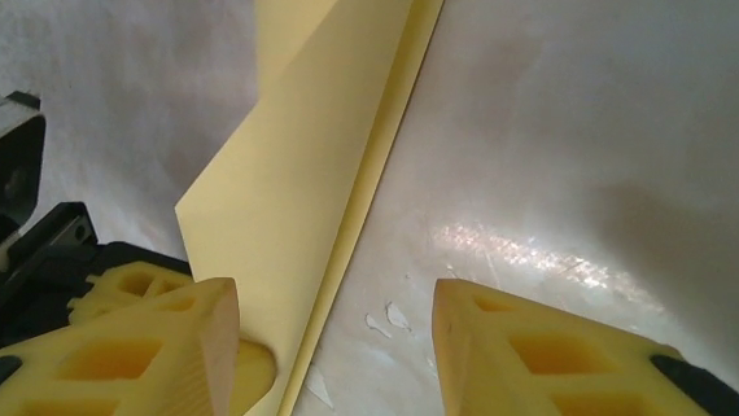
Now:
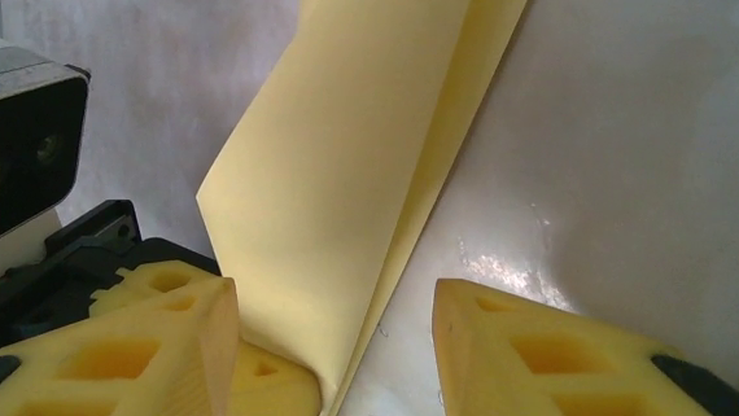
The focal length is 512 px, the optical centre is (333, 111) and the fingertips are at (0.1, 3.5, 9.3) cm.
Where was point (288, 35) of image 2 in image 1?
[240, 39]
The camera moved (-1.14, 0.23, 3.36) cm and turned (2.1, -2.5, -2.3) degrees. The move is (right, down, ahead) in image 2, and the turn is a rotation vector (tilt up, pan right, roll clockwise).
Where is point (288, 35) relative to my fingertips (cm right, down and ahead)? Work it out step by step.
Match in image 1: (240, 39)
Lens distortion: small
Without the rotation = (240, 39) rotated by (-2.1, 2.5, 2.3) degrees = (266, 55)
Parallax in x = 266 − 288 = -22 px
Pixels from centre = 266 − 333 = -67 px
Depth = (focal length × move right − pixels from centre × move ahead) ÷ parallax = (512 × (-1.14) − (-67) × 3.36) ÷ (-22) = (-583.68 − (-225.12)) ÷ (-22) = -358.56 ÷ (-22) = 16.3 cm
Right of the camera = (x − centre x) × depth ÷ focal length = (288 − 333) × 16.3 ÷ 512 = -1.4 cm
Down from the camera = (y − centre y) × depth ÷ focal length = (35 − 111) × 16.3 ÷ 512 = -2.4 cm
From the fingertips = (right, down, depth) − fingertips = (-1.4, -2.4, 16.3) − (0.1, 3.5, 9.3) = (-1.5, -5.9, 7.0) cm
Between the fingers? no
